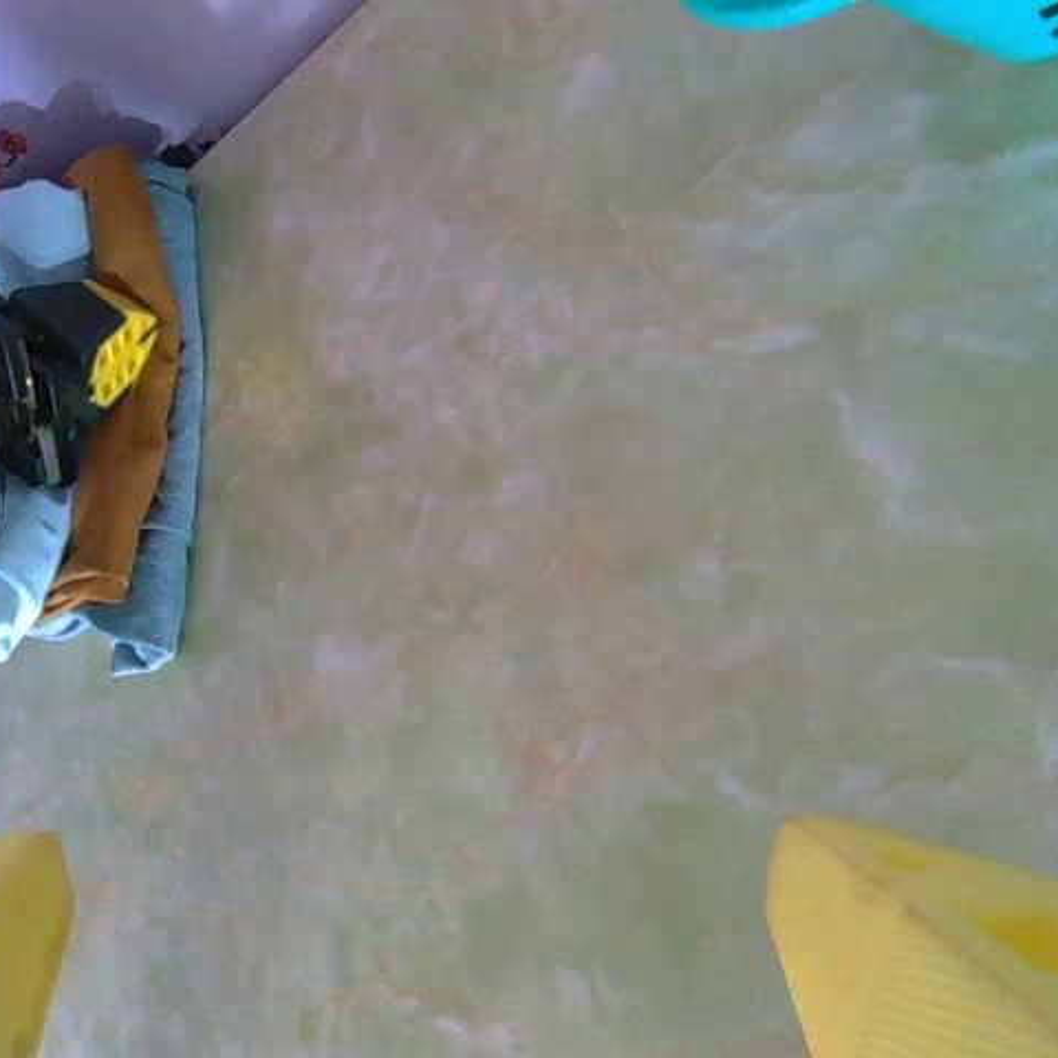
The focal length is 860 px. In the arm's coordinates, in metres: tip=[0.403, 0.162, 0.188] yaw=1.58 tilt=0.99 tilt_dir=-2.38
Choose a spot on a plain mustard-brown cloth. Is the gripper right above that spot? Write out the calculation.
Plain mustard-brown cloth: at (126, 417)
Going straight down, the gripper lands at: (927, 775)
Error right in the image ≈ -0.332 m
Error up in the image ≈ 0.174 m
Image right, in the arm's axes = (cos(yaw), sin(yaw)) = (cos(1.58), sin(1.58)) = (-0.009, 1.000)
Image up, in the arm's axes = (-sin(yaw), cos(yaw)) = (-1.000, -0.009)
Move = error right × image right + error up × image up = -0.332 × (-0.009, 1.000) + 0.174 × (-1.000, -0.009) = (-0.171, -0.334) m
Target = tip + move = (0.403, 0.162) + (-0.171, -0.334) = (0.232, -0.172) m
Distance to move = √((-0.171)² + (-0.334)²) = 0.375 m
Lined up (within 0.02 m)? 0.375 ≥ 0.02, so no
